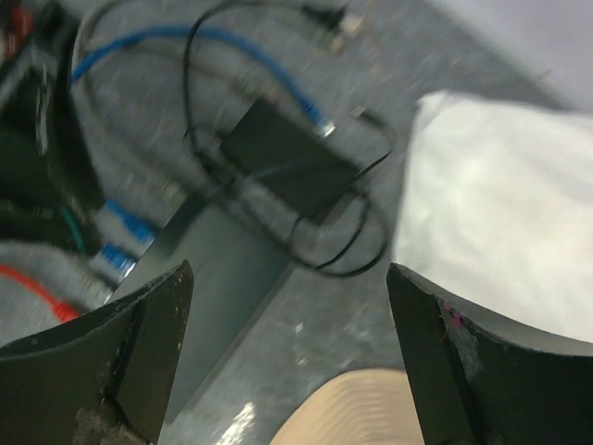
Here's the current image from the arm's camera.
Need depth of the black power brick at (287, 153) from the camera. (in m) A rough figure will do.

0.30

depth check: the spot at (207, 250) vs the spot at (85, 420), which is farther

spot at (207, 250)

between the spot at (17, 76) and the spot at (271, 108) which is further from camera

spot at (271, 108)

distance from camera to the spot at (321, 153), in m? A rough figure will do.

0.30

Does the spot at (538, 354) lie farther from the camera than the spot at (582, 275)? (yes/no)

no

